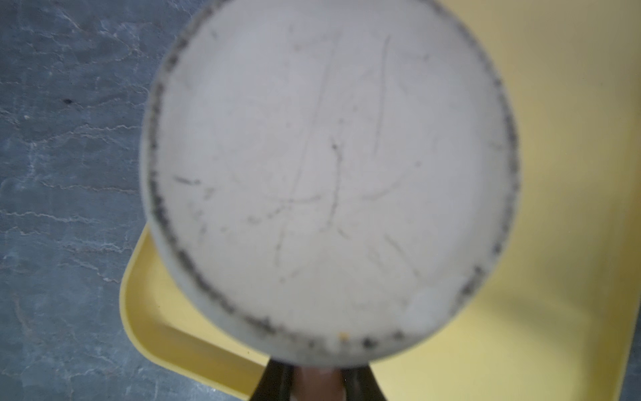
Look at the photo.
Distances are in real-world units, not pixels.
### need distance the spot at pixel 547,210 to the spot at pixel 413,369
About 12.5cm.

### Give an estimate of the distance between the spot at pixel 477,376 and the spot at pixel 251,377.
About 13.2cm.

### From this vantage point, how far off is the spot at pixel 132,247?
About 13.1cm.

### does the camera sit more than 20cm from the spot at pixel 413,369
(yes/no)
No.

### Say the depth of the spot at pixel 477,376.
About 13.2cm.

